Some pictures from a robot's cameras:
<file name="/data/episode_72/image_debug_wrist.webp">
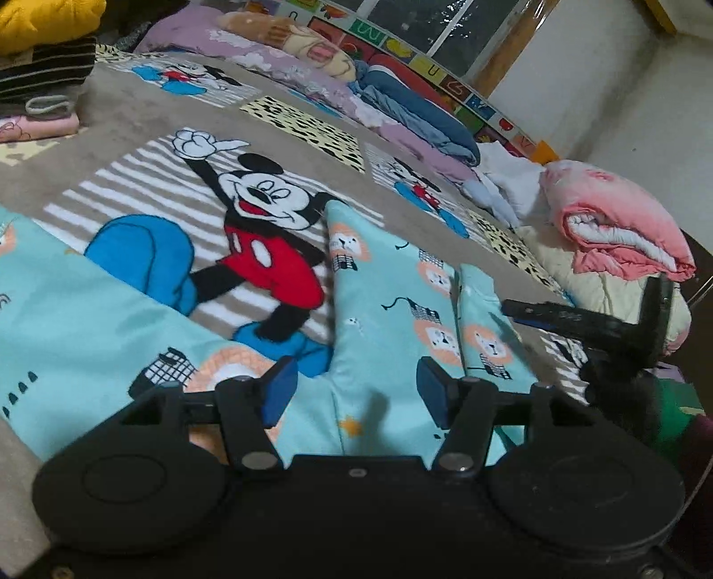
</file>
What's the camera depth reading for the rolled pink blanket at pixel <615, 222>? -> It's about 79.4 centimetres away.
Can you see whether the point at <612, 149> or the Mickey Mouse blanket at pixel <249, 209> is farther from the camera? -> The point at <612, 149> lies farther out.
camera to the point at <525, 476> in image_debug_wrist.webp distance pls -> 4.9 centimetres, roughly.
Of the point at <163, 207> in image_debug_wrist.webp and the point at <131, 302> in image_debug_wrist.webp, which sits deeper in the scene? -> Probably the point at <163, 207> in image_debug_wrist.webp.
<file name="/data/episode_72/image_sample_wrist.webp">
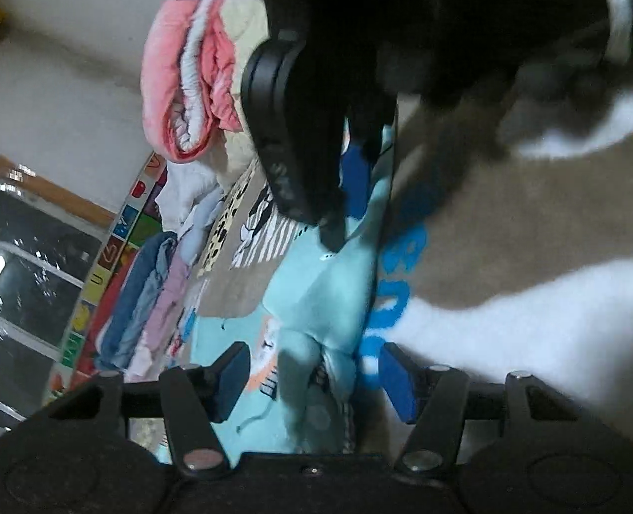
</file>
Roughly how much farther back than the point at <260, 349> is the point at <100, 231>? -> Around 142.9 centimetres deeper.
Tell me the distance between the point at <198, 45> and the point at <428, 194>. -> Just about 93.4 centimetres.
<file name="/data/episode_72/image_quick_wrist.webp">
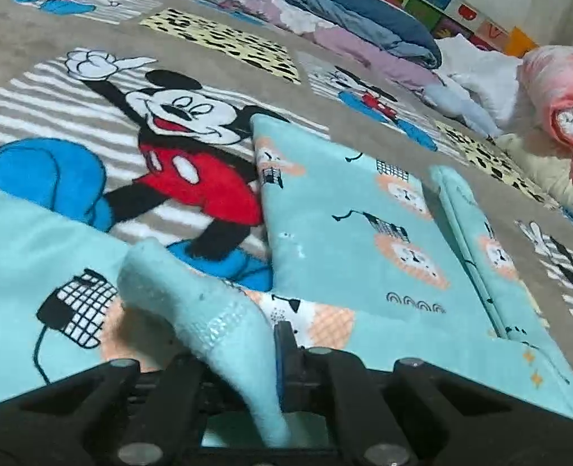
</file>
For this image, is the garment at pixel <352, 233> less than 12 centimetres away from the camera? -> No
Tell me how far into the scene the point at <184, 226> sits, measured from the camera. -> 22.2 centimetres or so.
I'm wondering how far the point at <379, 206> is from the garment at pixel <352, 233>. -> They're about 7.3 centimetres apart.
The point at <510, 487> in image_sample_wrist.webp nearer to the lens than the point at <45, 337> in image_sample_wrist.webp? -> Yes
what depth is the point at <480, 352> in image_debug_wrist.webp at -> It's roughly 29.1 centimetres from the lens.
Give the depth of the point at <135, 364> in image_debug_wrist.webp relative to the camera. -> I'd say 12.4 centimetres.
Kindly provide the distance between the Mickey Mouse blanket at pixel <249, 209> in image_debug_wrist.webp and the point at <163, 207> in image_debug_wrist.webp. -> They're about 8.3 centimetres apart.
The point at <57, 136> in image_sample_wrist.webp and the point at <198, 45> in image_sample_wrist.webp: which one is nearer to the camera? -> It looks like the point at <198, 45> in image_sample_wrist.webp is nearer.
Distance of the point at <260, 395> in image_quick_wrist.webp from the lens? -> Roughly 10.2 centimetres.
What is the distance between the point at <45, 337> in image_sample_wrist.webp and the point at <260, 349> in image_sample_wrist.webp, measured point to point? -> roughly 179.1 centimetres
